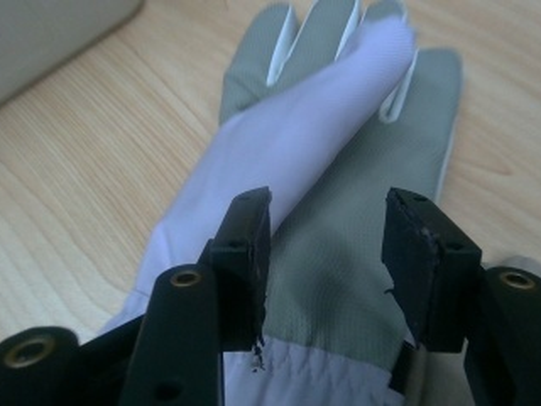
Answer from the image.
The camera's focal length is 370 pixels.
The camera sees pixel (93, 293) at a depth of 164 mm.
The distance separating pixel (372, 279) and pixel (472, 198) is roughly 83 mm.
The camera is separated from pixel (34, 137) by 207 mm.
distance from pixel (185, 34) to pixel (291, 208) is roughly 166 mm
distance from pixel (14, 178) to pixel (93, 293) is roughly 82 mm
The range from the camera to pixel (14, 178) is 196 mm.
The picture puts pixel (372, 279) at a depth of 109 mm.
